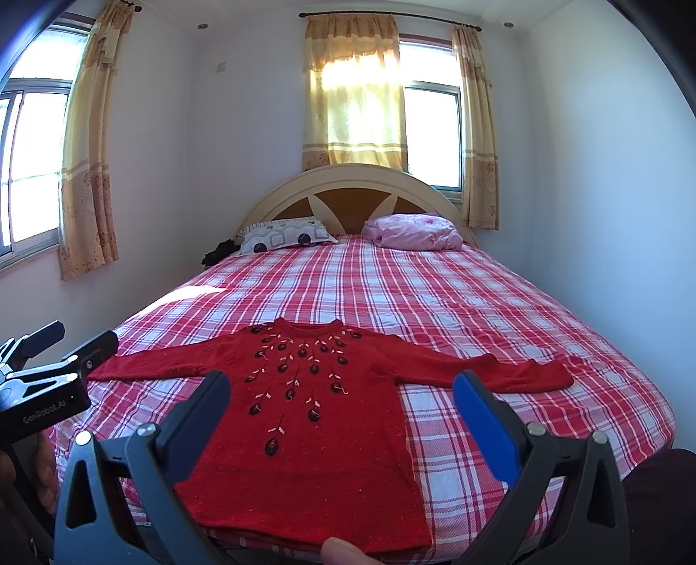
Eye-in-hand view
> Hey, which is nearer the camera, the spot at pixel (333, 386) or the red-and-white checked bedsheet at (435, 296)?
the spot at pixel (333, 386)
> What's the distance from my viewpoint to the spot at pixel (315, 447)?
32.3 cm
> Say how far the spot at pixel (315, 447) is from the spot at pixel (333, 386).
14.2 cm
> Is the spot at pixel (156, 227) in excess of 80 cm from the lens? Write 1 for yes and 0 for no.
1
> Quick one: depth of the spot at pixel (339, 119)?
167.6 cm
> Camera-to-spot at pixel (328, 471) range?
28.5 cm
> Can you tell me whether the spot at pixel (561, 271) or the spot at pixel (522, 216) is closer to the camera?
the spot at pixel (561, 271)
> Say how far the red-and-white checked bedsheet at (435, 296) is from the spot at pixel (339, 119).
158.9 cm
